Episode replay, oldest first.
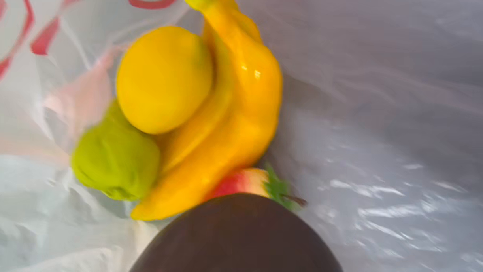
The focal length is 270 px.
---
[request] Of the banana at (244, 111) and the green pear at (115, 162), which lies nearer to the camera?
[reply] The banana.
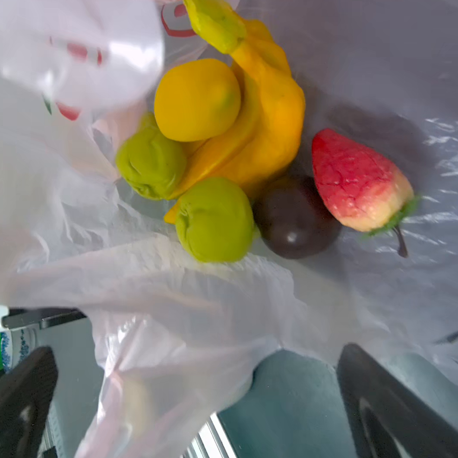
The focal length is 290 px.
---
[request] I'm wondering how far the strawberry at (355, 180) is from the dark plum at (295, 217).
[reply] 4.6 cm.
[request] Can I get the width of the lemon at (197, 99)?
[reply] 7.2 cm.
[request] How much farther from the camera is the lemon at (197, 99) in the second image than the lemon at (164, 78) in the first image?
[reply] 4.1 cm.
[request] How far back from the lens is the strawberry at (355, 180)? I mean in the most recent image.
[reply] 17.7 cm.
